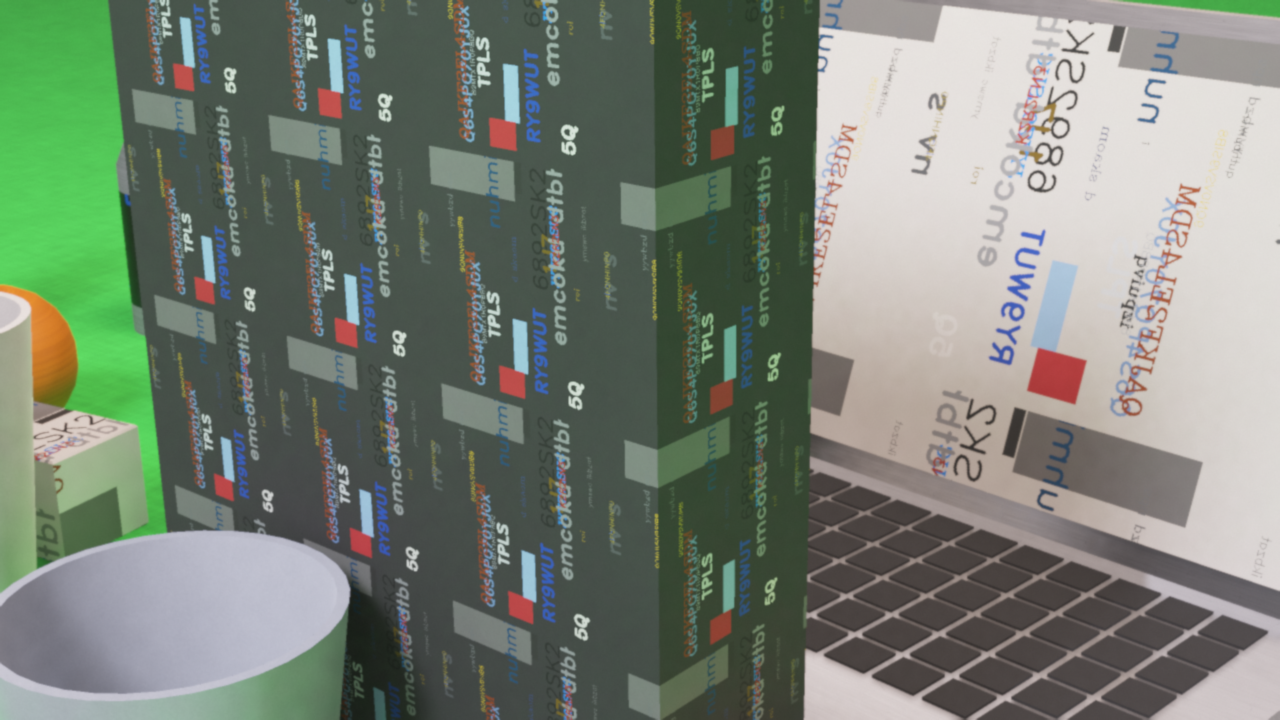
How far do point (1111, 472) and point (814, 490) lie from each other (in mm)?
114

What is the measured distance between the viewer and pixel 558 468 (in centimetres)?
38.3

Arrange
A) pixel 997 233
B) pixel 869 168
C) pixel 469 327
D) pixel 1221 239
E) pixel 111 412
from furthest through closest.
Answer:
pixel 111 412, pixel 869 168, pixel 997 233, pixel 1221 239, pixel 469 327

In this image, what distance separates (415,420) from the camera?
411mm

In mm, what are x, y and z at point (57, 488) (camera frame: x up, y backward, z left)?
(-47, -638, 211)

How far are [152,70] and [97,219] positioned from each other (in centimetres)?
71.7

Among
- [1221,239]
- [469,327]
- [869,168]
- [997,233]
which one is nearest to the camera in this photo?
[469,327]

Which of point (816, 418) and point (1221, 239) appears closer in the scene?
point (1221, 239)

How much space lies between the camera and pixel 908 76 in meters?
0.693

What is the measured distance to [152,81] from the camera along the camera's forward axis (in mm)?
444

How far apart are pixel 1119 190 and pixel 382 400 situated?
320mm

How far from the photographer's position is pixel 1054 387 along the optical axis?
636mm

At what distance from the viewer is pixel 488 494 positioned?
1.316ft

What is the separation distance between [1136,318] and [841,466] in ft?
0.447

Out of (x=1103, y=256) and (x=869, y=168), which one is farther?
(x=869, y=168)

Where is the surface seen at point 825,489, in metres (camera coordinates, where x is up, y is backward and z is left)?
(-0.050, -0.674, -0.071)

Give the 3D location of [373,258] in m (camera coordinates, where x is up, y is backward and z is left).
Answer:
(0.023, -0.406, 0.061)

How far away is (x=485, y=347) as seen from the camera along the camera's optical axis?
0.388 metres

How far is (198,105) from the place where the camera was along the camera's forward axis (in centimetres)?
43.4

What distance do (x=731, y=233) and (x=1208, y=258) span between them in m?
0.293

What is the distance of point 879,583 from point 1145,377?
0.388ft

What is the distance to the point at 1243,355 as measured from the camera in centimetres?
58.9

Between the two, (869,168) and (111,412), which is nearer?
(869,168)
